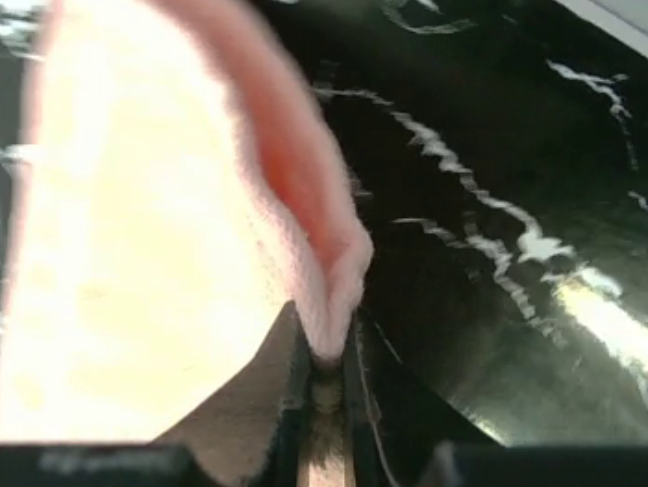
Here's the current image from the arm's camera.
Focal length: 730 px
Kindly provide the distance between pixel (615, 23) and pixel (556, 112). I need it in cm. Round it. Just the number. 2
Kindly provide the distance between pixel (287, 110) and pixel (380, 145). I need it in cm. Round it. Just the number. 3
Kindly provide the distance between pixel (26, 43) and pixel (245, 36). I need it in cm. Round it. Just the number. 10
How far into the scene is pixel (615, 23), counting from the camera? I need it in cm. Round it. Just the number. 15
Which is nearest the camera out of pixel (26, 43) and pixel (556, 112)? pixel (556, 112)
